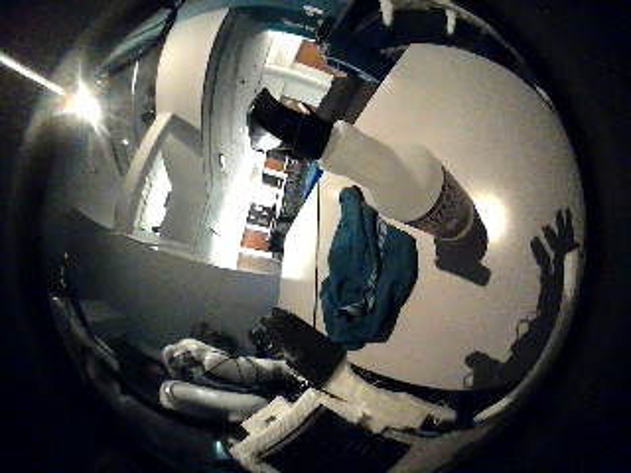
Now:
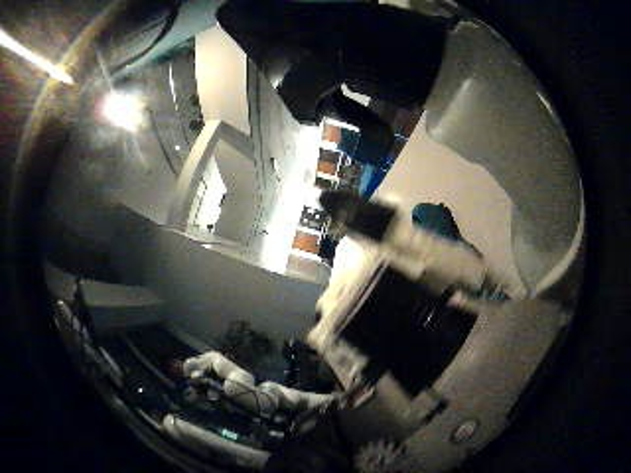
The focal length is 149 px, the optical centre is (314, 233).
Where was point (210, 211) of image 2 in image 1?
[154, 212]
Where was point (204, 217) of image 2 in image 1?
[148, 219]
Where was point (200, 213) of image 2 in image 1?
[144, 215]
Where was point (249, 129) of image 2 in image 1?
[200, 123]
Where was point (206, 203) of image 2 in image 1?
[150, 203]
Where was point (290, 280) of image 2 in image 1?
[244, 276]
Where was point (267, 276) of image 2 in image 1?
[220, 274]
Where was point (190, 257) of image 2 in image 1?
[142, 262]
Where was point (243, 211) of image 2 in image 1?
[190, 211]
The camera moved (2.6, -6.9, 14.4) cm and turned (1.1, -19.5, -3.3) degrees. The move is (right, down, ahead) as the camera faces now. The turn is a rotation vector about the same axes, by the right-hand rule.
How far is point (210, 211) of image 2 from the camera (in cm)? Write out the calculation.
Match in image 1: (154, 212)
Lens distortion: too large to triangulate
Depth ≈ 454.9 cm
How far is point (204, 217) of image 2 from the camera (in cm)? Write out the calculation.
Match in image 1: (148, 219)
Lens distortion: too large to triangulate
Depth ≈ 447.2 cm
